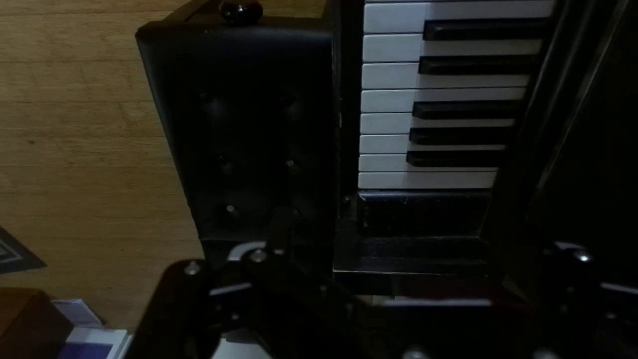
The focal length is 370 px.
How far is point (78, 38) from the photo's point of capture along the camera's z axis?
1088mm

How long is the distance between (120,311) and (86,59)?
4.887 ft

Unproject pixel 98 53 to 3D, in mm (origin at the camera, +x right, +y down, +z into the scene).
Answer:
(-679, -388, 1113)

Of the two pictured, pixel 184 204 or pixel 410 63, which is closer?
pixel 410 63

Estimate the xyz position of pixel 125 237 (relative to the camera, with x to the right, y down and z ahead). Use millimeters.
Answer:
(-873, 250, 1630)

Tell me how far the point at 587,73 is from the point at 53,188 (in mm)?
1758

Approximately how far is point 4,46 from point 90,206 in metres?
0.656

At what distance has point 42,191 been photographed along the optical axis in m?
1.484

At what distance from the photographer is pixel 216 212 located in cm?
82.8

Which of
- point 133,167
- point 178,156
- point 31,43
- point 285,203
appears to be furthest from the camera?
point 133,167

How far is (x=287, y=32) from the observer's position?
0.582 m

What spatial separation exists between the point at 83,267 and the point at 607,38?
6.975 feet

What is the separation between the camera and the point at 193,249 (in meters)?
1.656

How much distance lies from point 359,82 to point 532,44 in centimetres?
14.2

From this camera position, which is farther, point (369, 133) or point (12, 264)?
point (12, 264)

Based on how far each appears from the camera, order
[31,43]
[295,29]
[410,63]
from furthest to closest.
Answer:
[31,43] > [295,29] > [410,63]

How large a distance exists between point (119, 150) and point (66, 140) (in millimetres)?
188

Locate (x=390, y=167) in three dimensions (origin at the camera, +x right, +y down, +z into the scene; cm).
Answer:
(7.1, -1.4, 37.9)

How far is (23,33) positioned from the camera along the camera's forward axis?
1.086 metres

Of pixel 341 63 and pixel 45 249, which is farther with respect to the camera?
pixel 45 249

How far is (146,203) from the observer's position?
4.896 feet

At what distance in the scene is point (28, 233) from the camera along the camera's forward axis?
165.5cm

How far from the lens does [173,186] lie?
1.425 meters
